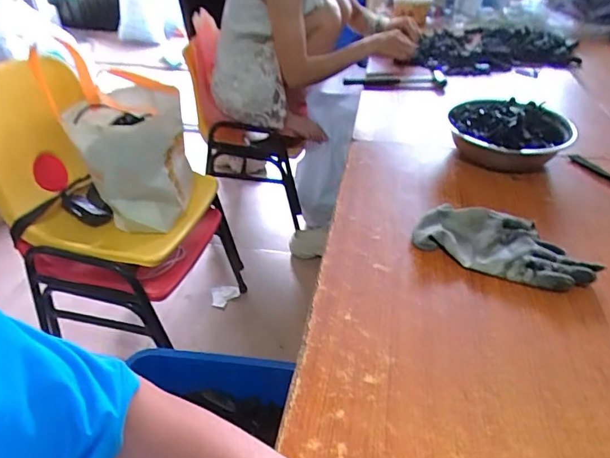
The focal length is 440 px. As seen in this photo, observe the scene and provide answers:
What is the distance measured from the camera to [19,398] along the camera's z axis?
0.725ft

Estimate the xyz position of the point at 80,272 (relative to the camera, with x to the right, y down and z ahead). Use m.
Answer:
(-0.468, 0.090, 0.925)

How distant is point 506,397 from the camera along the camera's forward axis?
16.08 inches

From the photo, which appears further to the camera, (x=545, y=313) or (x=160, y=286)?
(x=160, y=286)

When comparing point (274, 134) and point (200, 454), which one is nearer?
point (200, 454)

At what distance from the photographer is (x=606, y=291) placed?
51.4cm

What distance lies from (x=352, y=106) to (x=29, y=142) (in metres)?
0.81

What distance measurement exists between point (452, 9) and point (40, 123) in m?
1.55

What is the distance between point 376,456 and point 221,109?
1.10 meters

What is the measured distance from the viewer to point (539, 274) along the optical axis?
1.688 ft

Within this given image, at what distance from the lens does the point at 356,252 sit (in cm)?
56.3

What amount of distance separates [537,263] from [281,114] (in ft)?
3.12

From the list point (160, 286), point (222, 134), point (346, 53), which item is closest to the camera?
point (160, 286)

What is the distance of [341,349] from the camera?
0.45m

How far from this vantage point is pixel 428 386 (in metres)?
0.41

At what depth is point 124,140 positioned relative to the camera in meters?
0.78

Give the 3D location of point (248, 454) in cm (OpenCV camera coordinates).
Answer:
(-3.6, 14.2, 28.2)

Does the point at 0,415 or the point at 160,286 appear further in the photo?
the point at 160,286

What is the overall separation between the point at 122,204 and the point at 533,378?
0.75m

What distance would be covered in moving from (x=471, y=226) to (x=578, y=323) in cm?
16.6

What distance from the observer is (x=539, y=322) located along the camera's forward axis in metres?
0.48

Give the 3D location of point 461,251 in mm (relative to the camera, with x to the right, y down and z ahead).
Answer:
(192, 28, 550)

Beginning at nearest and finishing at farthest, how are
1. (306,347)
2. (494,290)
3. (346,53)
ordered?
(306,347), (494,290), (346,53)
